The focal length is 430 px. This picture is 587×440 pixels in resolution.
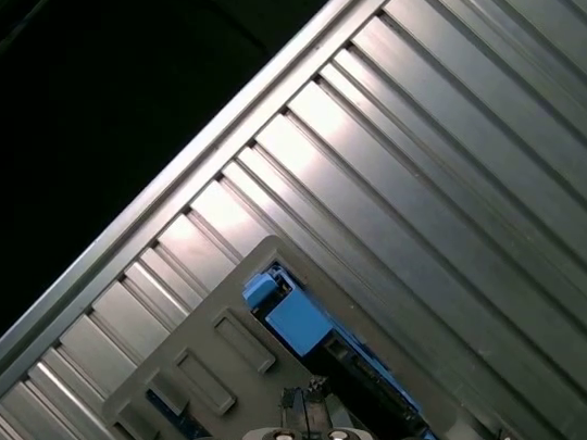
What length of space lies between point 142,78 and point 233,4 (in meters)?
0.309

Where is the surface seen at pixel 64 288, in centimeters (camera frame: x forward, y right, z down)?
(35.0, -19.2, 5.7)

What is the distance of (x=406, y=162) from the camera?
1.198 ft

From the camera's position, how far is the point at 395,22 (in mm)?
373

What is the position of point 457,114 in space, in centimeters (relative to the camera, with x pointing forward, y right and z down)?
(36.8, 13.7, -8.9)

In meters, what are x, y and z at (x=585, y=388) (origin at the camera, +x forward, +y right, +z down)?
(0.361, 0.241, 0.139)

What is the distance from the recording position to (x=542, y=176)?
367 mm

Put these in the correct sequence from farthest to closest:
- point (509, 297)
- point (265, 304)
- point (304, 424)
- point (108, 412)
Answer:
point (509, 297) > point (108, 412) > point (265, 304) > point (304, 424)

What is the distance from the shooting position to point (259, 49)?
1.125 metres

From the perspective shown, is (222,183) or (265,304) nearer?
(265,304)

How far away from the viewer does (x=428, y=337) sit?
358mm

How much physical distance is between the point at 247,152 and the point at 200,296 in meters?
0.126

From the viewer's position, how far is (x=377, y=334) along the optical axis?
35.6cm

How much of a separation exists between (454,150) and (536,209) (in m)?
0.084

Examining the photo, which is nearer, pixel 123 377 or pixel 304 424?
pixel 304 424

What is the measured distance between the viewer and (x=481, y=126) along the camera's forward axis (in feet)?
1.206

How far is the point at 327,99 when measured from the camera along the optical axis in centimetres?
36.7

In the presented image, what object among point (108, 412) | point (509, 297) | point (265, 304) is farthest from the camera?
point (509, 297)

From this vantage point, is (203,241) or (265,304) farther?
(203,241)

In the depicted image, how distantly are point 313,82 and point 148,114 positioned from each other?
86.4 centimetres

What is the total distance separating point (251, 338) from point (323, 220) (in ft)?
0.370

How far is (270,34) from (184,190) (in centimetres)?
89.5

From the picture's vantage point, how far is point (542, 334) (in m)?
0.362
